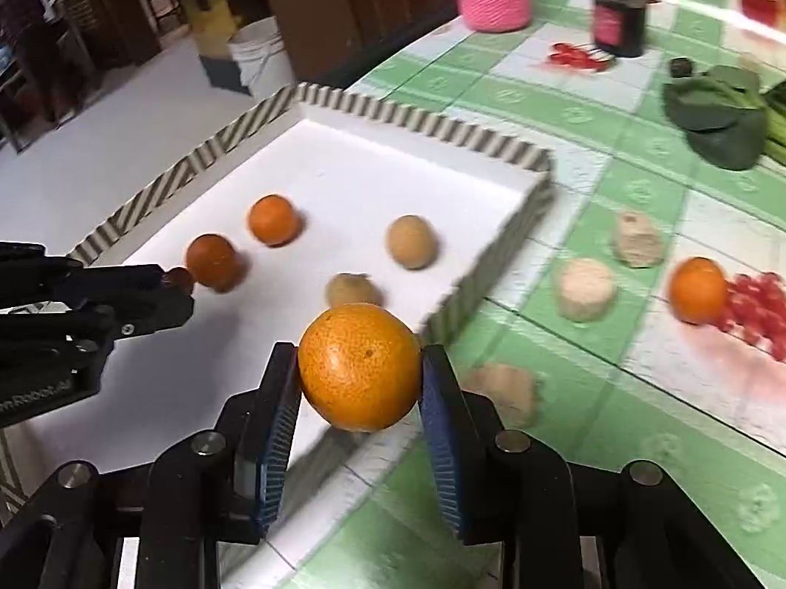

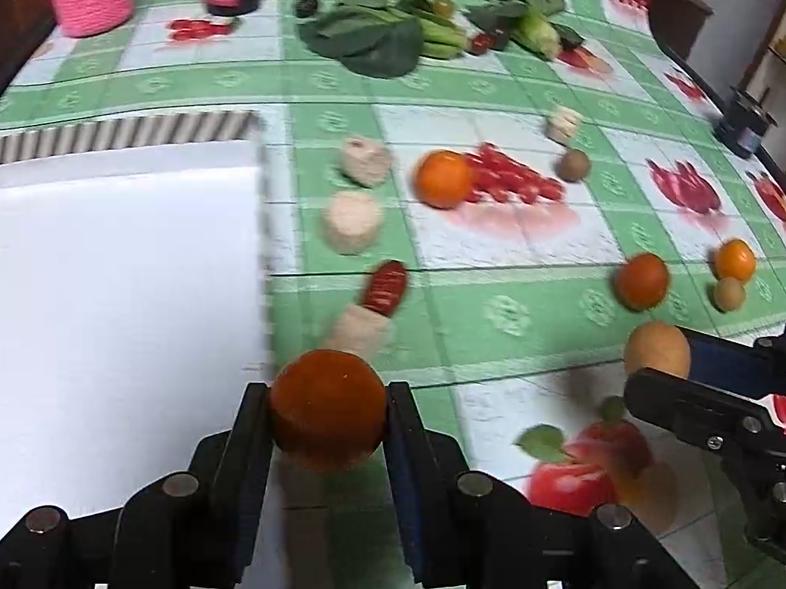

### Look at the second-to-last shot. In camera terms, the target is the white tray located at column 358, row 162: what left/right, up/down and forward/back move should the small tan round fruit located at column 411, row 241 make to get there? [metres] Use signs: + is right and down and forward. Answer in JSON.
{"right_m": -0.026, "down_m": -0.055, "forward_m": 0.090}

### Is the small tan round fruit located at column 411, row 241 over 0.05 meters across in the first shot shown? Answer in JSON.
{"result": false}

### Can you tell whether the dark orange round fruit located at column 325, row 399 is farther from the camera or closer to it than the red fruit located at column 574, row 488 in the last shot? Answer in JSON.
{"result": "closer"}

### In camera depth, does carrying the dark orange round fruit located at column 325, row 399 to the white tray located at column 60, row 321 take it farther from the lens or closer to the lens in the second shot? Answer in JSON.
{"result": "farther"}

